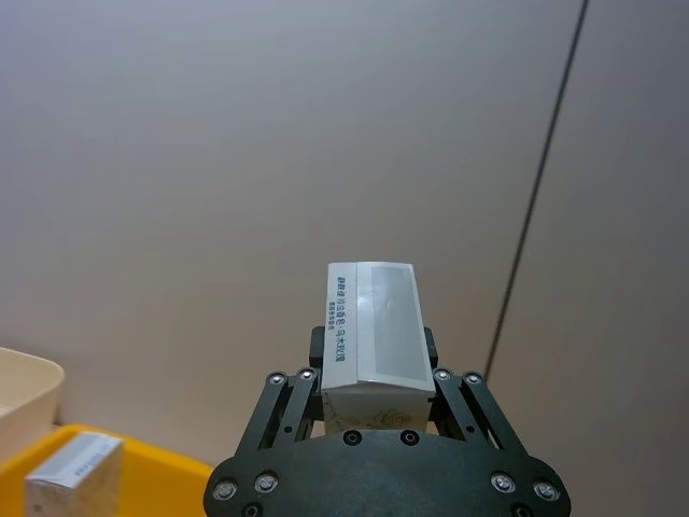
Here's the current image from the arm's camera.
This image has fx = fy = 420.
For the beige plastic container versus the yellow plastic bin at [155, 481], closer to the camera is the yellow plastic bin.
